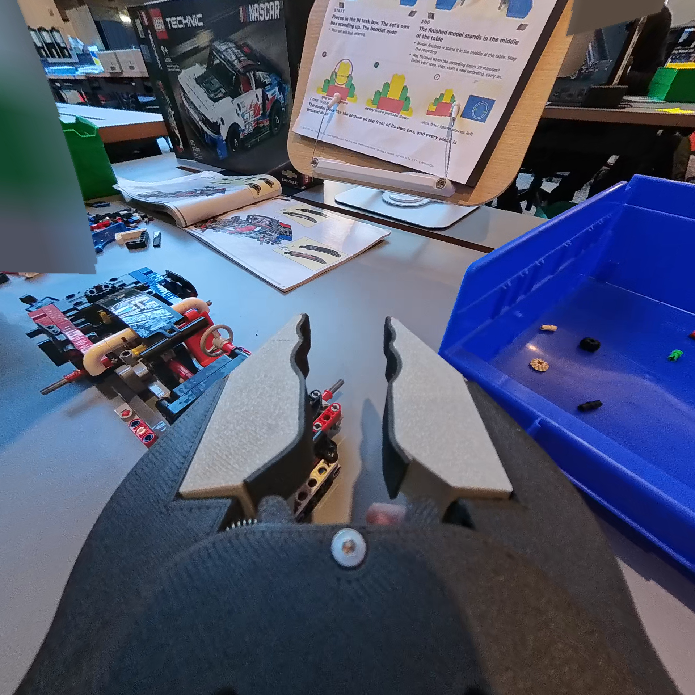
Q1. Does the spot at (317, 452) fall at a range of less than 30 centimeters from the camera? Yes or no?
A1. Yes.

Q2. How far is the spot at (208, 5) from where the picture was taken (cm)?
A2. 48.5 centimeters.

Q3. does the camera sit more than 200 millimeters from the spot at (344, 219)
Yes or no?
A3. Yes.

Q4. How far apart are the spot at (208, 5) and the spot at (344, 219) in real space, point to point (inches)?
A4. 17.0 inches.

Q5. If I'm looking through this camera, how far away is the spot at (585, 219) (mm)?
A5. 236 millimeters.

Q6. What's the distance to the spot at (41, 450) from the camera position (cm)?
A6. 19.0 centimeters.

